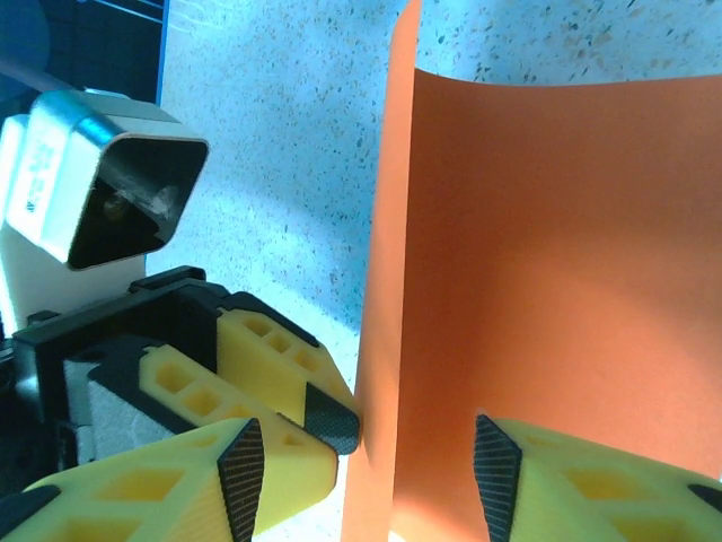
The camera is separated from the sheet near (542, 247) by 14.3 cm.
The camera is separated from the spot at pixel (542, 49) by 14.7 cm.
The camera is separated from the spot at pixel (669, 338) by 11.5 cm.
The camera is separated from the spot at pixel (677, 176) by 11.4 cm.
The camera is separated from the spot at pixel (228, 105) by 37.7 cm.
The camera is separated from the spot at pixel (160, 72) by 60.8 cm.
